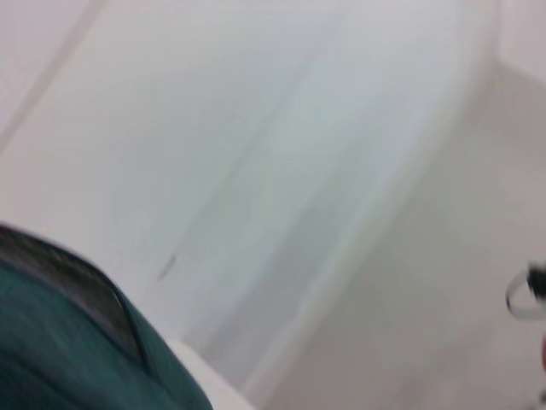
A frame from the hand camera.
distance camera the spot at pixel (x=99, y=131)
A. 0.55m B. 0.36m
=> A.
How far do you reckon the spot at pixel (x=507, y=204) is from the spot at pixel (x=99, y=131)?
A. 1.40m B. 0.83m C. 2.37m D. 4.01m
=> A.
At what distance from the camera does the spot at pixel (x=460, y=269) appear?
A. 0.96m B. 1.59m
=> B.
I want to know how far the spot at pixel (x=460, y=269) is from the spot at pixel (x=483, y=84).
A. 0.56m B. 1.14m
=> A.
